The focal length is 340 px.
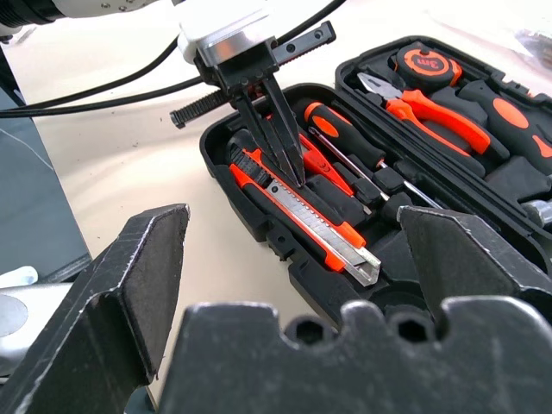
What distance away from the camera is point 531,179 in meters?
0.262

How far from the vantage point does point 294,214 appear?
0.245m

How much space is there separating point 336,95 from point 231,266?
7.16 inches

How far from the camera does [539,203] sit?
0.249 metres

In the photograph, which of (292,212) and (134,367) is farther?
(292,212)

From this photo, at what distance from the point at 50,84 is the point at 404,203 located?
365 mm

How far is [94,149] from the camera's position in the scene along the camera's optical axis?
305mm

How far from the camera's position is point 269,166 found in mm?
266

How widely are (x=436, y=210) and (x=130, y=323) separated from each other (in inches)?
2.97

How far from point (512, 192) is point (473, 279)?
0.767 feet

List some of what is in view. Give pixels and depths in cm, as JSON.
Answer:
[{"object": "utility knife", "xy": [297, 210], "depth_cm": 24.6}]

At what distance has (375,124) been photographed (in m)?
0.289

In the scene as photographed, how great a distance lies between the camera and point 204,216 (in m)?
0.266

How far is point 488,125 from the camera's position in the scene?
0.980 feet

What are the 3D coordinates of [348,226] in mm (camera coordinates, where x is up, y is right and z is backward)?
(-15, 51, -235)

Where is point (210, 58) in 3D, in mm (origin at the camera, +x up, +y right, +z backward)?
(80, -34, -188)

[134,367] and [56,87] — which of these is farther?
[56,87]
